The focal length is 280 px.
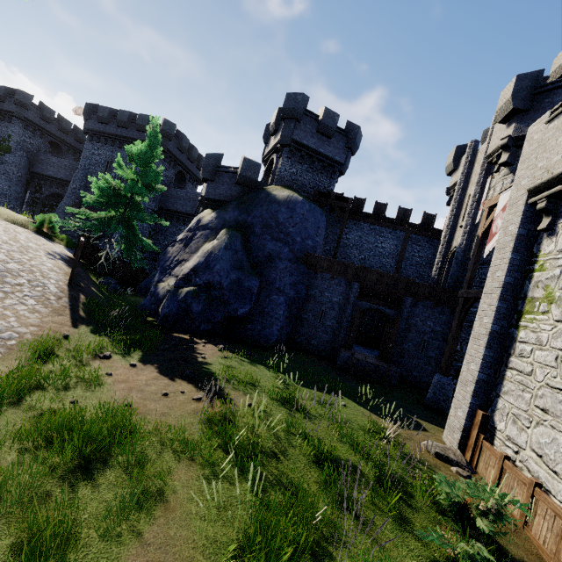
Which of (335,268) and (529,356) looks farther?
(335,268)

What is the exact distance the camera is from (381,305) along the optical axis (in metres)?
16.6

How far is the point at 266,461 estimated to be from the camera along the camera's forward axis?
5902 millimetres

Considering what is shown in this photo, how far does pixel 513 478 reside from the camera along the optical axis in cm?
654

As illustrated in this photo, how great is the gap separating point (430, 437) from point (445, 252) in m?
14.3

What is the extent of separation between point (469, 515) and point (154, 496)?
564 centimetres

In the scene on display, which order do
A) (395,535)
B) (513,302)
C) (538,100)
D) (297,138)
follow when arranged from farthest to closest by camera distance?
(297,138) > (538,100) > (513,302) > (395,535)

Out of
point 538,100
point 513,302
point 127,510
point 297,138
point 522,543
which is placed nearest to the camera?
point 127,510

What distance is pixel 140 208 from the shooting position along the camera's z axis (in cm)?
1834

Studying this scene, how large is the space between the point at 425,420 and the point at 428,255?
15787mm

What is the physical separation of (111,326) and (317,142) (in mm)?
18869

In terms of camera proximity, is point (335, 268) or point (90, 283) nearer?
point (90, 283)

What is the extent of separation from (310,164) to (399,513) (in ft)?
70.6

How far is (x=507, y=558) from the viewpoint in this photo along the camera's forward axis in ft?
16.6

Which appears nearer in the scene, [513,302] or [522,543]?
[522,543]

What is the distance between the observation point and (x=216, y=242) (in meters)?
16.2

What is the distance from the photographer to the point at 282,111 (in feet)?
68.4

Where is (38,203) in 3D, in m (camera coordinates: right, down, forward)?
(-32.13, -10.28, 37.19)

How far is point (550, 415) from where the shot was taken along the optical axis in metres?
6.27

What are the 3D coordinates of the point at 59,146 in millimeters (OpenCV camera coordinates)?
(-31858, -19367, 40375)

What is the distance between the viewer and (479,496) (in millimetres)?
5133

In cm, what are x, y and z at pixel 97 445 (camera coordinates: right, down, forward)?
(-328, 295, 503)

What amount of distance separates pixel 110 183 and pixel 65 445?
676 inches
